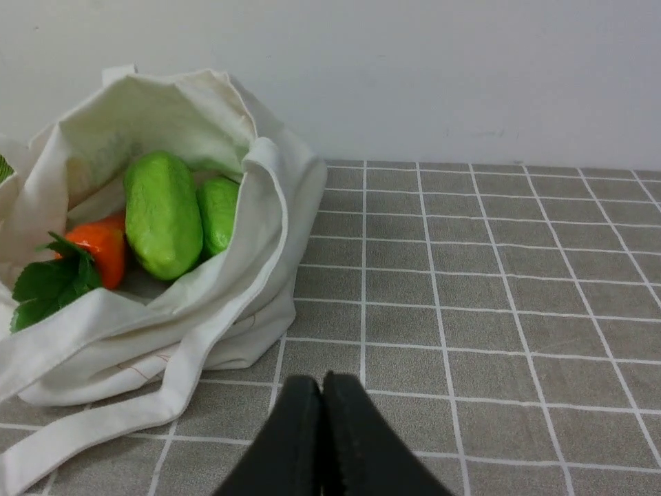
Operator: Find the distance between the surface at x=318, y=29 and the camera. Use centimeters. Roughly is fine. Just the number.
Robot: 52
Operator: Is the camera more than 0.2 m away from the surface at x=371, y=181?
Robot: yes
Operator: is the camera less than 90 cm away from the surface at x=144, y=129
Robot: yes
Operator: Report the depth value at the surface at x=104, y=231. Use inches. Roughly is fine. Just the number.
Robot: 14
